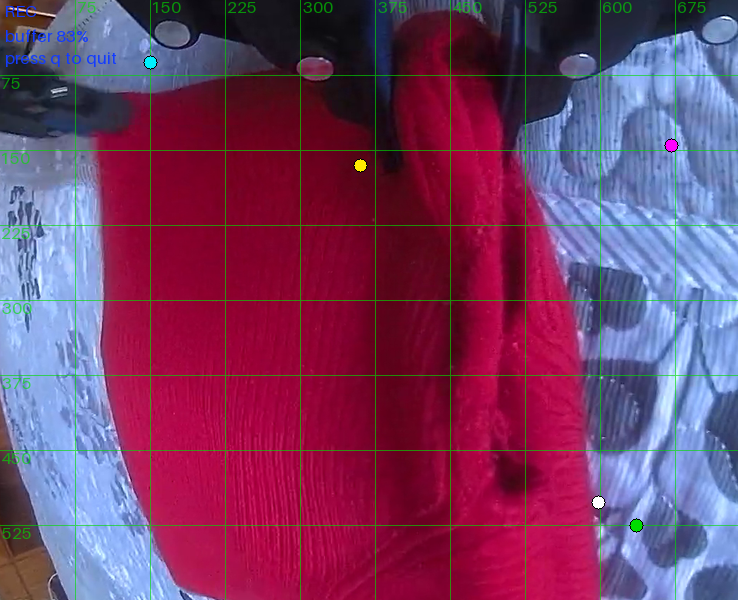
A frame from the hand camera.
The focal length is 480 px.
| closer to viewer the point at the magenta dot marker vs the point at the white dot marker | the point at the magenta dot marker |
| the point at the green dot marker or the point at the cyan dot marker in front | the point at the green dot marker |
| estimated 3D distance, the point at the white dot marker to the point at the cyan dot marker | 30.6 cm |
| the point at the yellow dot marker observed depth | 13.3 cm |
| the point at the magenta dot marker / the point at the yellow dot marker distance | 8.4 cm |
